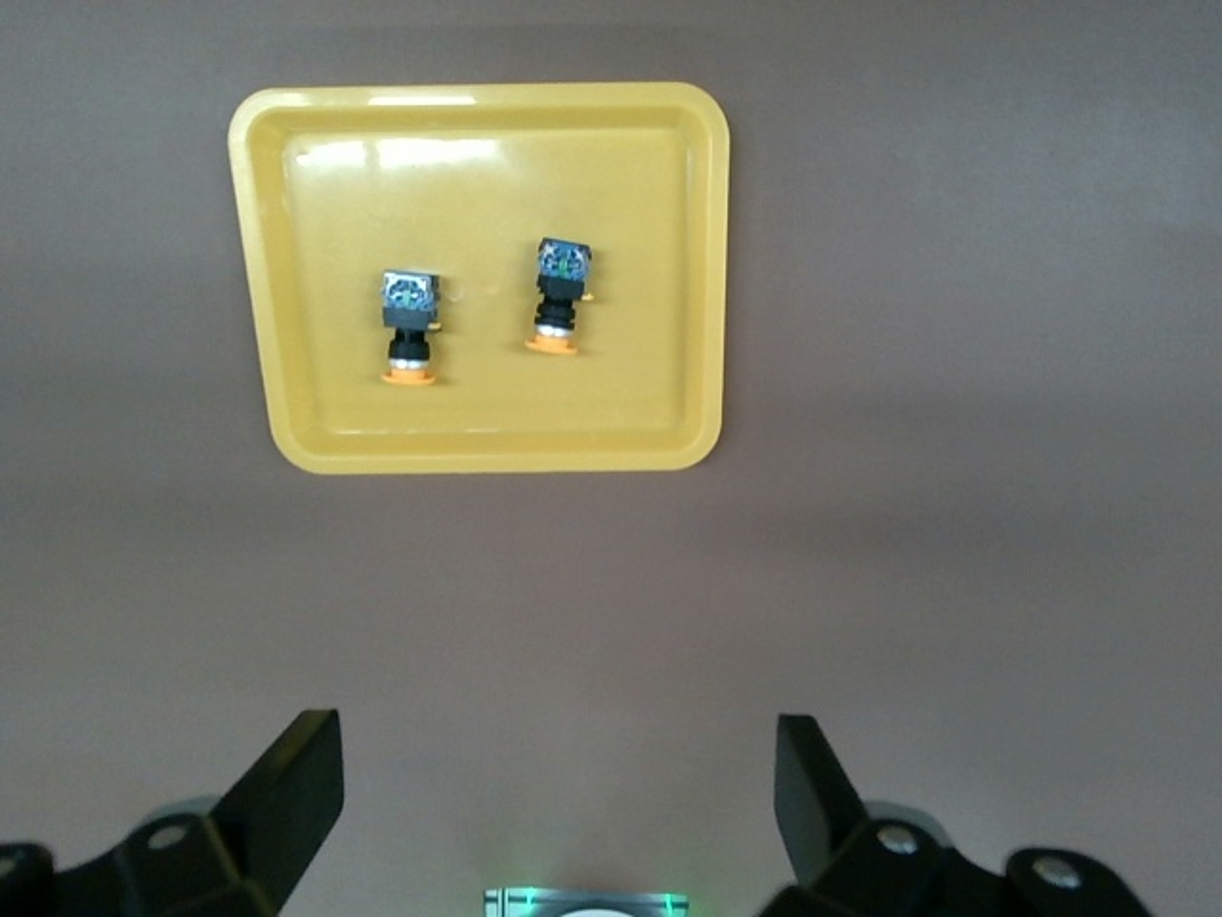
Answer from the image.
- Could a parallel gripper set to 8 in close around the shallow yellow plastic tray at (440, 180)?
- No
